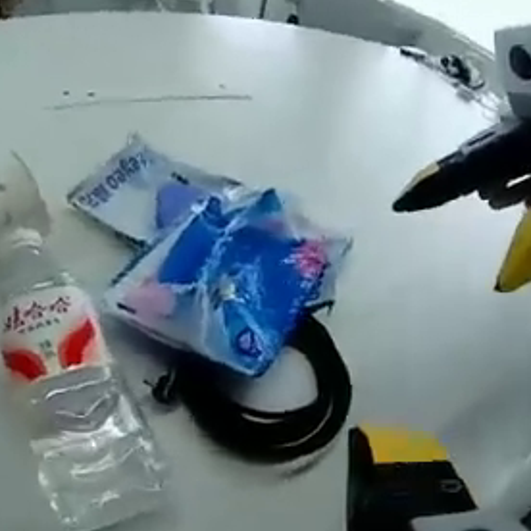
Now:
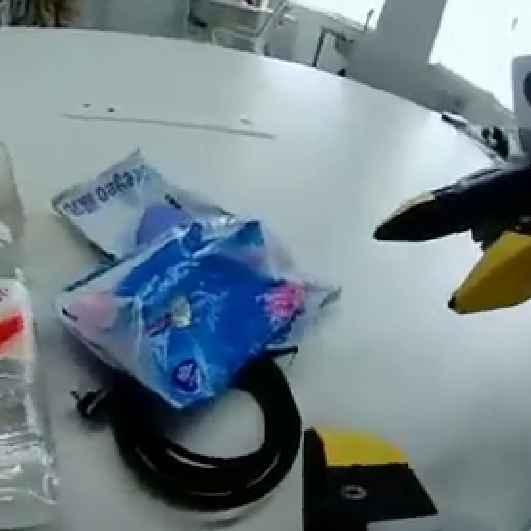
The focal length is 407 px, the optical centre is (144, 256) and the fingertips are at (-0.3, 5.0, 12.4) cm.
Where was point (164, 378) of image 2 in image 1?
[231, 350]
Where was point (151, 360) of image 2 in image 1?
[219, 337]
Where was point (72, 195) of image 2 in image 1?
[85, 187]
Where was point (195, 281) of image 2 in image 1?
[232, 255]
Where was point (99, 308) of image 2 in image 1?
[156, 298]
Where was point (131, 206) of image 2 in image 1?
[143, 190]
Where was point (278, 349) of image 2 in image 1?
[314, 304]
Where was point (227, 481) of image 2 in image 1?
[296, 431]
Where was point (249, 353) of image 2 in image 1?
[290, 312]
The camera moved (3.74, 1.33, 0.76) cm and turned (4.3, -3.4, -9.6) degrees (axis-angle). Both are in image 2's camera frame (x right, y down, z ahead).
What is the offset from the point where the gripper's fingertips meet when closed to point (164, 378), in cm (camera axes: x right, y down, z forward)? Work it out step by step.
Match in image 1: (231, 350)
Lens distortion: small
Without the rotation = (231, 350) rotated by (-4.3, 3.4, 9.6) degrees = (238, 400)
Shift in x = 238 - 164 = 74 px
Pixels from centre = 238 - 144 = 94 px
Depth = (focal length * move right - pixels from centre * move ahead) / shift = (407 * 3.74 - 94 * 0.76) / 74 = (1522.18 - 71.44) / 74 = 1450.74 / 74 = 19.6 cm
Right of the camera ≈ 1.0 cm
Down from the camera ≈ 6.1 cm
Offset = (right, down, depth) - fingertips = (1.0, 6.1, 19.6) - (-0.3, 5.0, 12.4) = (1.3, 1.1, 7.2) cm
Between the fingers? no
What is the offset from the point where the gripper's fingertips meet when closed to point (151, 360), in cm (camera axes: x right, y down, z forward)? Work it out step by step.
Match in image 1: (219, 337)
Lens distortion: small
Without the rotation = (219, 337) rotated by (-4.3, 3.4, 9.6) degrees = (228, 384)
Shift in x = 228 - 151 = 77 px
Pixels from centre = 228 - 144 = 84 px
Depth = (focal length * move right - pixels from centre * move ahead) / shift = (407 * 3.74 - 84 * 0.76) / 77 = (1522.18 - 63.84) / 77 = 1458.34 / 77 = 18.9 cm
Right of the camera = (x - centre x) * depth / focal length = (151 - 144) * 18.9 / 407 = 0.3 cm
Down from the camera = (y - centre y) * depth / focal length = (360 - 256) * 18.9 / 407 = 4.8 cm
Offset = (right, down, depth) - fingertips = (0.3, 4.8, 18.9) - (-0.3, 5.0, 12.4) = (0.6, -0.2, 6.5) cm
Between the fingers? no
